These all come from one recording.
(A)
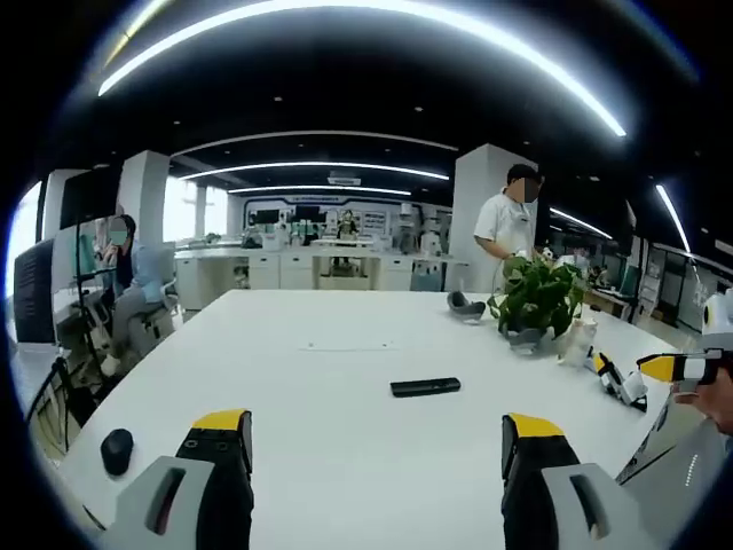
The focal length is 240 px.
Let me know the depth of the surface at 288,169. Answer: The depth of the surface at 288,169 is 471.7 centimeters.
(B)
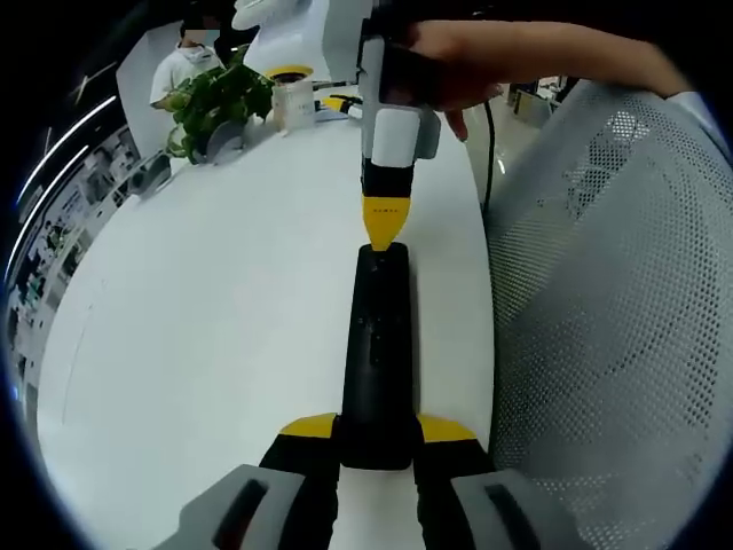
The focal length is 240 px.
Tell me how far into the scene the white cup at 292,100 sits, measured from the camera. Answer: Looking through the camera, the white cup at 292,100 is about 36.0 centimeters away.
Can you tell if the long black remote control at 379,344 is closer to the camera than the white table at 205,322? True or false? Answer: True.
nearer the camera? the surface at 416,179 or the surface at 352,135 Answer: Measured from the camera, the closer of the surface at 416,179 and the surface at 352,135 is the surface at 416,179.
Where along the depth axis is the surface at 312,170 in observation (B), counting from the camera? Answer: The range from the camera to the surface at 312,170 in observation (B) is 29.0 centimeters.
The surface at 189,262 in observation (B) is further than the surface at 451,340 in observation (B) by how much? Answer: Relative to the surface at 451,340 in observation (B), the surface at 189,262 in observation (B) is further back by 5.8 centimeters.
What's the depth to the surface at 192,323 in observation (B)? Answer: The surface at 192,323 in observation (B) is at a depth of 16.0 centimeters.
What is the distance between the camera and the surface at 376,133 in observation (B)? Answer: The surface at 376,133 in observation (B) appears at a camera distance of 9.5 centimeters.
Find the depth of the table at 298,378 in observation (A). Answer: The table at 298,378 in observation (A) is at a depth of 47.5 centimeters.
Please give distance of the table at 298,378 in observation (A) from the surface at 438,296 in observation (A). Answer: The surface at 438,296 in observation (A) lies at a distance from the table at 298,378 in observation (A) of about 89.1 centimeters.
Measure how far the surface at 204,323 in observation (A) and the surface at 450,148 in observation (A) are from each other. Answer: In the real scene, the surface at 204,323 in observation (A) and the surface at 450,148 in observation (A) are separated by 388.8 centimeters, point to point.
